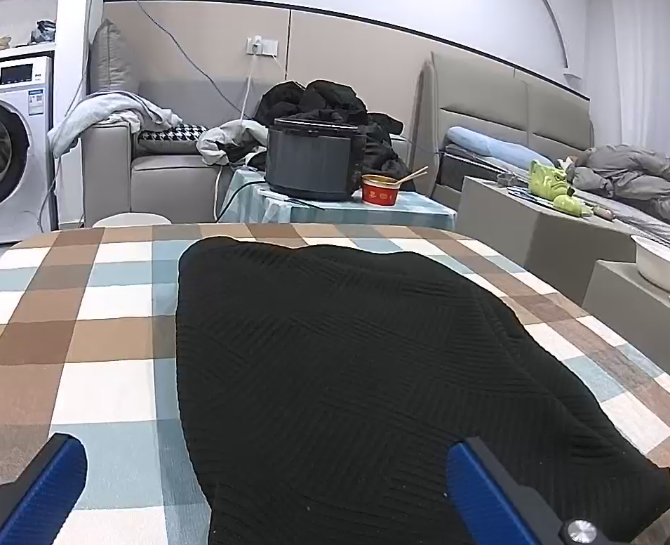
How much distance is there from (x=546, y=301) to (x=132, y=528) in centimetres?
50.5

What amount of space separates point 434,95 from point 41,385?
2.798 metres

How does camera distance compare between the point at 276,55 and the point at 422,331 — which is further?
the point at 276,55

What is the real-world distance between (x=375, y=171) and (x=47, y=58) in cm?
140.7

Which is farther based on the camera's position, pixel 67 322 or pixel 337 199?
pixel 337 199

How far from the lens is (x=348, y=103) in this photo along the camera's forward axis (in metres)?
2.015

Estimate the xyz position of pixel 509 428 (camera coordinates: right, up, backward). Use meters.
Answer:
(0.109, -0.090, -0.238)

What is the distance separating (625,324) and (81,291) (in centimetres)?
64.5

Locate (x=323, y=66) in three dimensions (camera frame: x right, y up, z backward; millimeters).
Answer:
(-27, 1205, -2352)

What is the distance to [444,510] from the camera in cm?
17.8

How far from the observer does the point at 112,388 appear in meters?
0.227

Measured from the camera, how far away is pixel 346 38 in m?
2.336

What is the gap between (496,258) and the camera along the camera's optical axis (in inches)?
24.96

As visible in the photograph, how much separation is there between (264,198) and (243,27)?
1.498 meters

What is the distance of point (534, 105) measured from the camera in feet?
9.605

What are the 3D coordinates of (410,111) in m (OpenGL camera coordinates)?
(0.509, 1.039, -2.666)

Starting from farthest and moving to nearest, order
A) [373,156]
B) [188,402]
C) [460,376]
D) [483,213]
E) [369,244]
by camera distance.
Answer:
[373,156], [483,213], [369,244], [460,376], [188,402]

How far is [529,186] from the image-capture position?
1132mm

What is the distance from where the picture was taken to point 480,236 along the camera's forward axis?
1.096 meters

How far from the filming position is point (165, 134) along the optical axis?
164.4cm

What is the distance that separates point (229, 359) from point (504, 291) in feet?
1.224

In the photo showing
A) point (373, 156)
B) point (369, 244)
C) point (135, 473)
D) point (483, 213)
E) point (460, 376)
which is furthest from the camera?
point (373, 156)

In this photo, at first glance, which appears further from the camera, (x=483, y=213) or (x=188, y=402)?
(x=483, y=213)
